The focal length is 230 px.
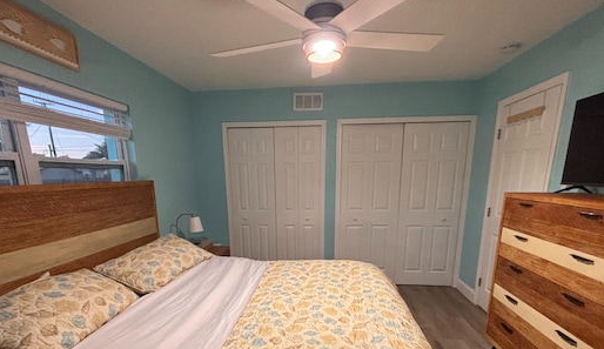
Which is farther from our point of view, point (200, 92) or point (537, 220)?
point (200, 92)

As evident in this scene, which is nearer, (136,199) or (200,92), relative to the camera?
(136,199)

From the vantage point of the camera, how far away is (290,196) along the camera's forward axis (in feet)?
9.34

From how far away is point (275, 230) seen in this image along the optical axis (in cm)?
292

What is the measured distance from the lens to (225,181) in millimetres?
2852

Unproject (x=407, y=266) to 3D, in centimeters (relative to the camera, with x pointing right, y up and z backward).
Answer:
(126, -112, -280)

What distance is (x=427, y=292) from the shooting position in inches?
104

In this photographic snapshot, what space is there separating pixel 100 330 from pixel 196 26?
5.75 feet

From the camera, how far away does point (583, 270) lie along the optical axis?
3.46ft

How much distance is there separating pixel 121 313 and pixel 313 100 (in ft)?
8.01

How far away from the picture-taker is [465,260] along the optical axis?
8.50ft

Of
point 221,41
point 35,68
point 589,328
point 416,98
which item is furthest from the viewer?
point 416,98

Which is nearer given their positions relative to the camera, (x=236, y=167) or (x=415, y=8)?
(x=415, y=8)

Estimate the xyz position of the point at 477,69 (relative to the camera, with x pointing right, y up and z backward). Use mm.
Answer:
(1661, 983, -2288)

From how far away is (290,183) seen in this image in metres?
2.83

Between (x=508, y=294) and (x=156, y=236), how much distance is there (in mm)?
2642

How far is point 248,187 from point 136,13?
6.22 feet

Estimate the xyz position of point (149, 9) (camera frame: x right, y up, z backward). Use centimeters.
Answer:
(-89, 95, -135)

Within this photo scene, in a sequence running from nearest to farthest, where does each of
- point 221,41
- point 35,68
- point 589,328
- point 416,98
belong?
point 589,328, point 35,68, point 221,41, point 416,98

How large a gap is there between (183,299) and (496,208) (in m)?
2.71

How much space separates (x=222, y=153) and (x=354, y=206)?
172 cm

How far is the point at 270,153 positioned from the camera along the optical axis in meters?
2.82

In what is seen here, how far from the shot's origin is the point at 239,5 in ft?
4.35
